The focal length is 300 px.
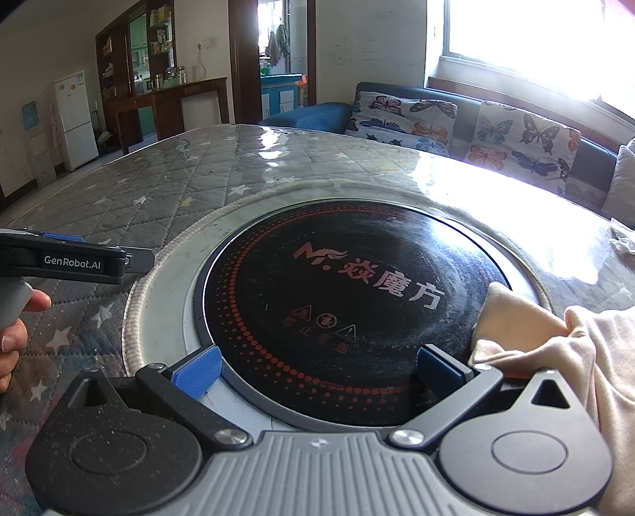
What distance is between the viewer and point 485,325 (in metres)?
0.140

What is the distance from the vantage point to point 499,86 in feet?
5.108

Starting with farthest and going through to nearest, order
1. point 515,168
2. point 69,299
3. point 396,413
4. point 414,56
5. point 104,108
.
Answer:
point 104,108, point 414,56, point 515,168, point 69,299, point 396,413

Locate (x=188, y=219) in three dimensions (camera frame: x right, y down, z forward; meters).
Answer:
(-0.123, -0.038, 0.268)

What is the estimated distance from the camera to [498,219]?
0.877 feet

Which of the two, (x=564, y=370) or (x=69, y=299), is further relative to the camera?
(x=69, y=299)

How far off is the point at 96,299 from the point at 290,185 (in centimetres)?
22.0

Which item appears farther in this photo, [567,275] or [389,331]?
[567,275]

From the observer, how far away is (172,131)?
255.4cm

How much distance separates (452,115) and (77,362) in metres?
1.709

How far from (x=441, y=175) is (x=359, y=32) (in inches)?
68.73

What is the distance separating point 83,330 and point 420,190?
13.42 inches

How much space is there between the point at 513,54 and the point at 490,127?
1053mm

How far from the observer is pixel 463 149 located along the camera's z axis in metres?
1.409

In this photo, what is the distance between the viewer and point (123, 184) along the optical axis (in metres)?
0.375

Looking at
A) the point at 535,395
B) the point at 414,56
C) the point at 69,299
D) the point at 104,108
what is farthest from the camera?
the point at 104,108

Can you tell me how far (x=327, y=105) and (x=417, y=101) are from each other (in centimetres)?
52.2

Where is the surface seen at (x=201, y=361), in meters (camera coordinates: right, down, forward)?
(-0.045, 0.039, 0.105)

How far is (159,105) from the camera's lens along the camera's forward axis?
77.18 inches

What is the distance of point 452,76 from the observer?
5.640ft

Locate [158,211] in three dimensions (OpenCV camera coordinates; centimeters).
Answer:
(-16.9, -5.1, 28.6)

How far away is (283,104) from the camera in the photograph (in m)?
3.140
